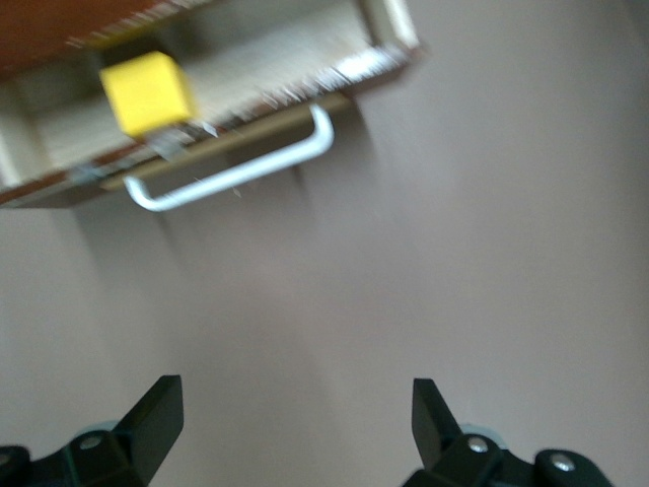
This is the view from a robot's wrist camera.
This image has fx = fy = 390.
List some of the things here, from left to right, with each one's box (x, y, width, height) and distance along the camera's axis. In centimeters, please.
- wooden drawer: [0, 0, 419, 207], 33.6 cm
- yellow block: [100, 52, 96, 86], 29.3 cm

